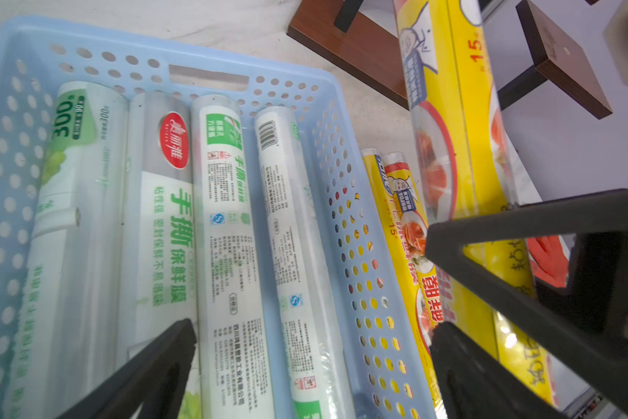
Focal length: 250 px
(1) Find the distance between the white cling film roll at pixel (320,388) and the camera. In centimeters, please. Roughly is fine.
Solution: About 18 cm.
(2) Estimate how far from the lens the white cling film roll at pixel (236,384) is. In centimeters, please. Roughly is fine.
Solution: 16 cm or so.
